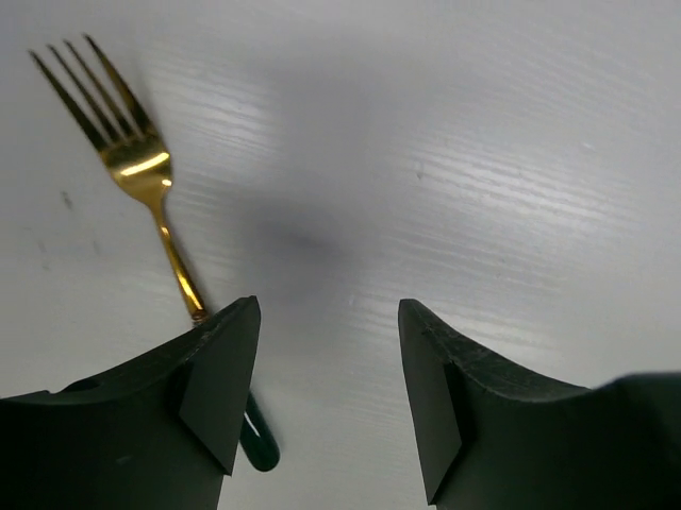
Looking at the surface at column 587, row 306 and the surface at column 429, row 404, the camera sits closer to the surface at column 429, row 404.
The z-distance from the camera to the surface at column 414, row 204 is 6.7 inches.
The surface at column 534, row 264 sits 7.2 inches from the camera.
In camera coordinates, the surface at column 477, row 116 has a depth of 6.3 inches.
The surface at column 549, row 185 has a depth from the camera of 6.8 inches.
